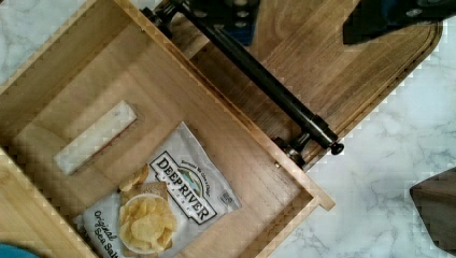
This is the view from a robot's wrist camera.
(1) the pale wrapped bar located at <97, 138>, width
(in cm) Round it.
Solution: 3 centimeters
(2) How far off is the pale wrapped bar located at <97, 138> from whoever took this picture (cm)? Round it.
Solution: 41 centimeters
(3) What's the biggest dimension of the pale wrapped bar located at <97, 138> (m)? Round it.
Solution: 0.12 meters
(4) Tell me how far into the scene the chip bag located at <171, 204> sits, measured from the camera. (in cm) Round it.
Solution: 40 centimeters
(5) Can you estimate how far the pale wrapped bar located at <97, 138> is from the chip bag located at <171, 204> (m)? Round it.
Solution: 0.12 meters
